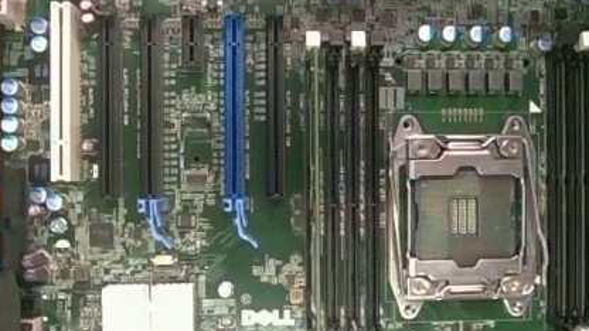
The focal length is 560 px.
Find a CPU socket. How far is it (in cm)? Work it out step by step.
Location: (465, 215)
Endpoints: (463, 136), (468, 299)
Apparent span = sqrt((468 - 463)^2 + (299 - 136)^2) = 163 px
Physical span ≈ 8.3 cm
Distance = focal length * physical span / apparent span = 560 * 8.3 / 163 = 28.5 cm
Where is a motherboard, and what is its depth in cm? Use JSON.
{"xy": [339, 147], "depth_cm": 28.4}
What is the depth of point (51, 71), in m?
0.266
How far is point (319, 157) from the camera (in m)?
0.284
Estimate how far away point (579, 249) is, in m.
0.288
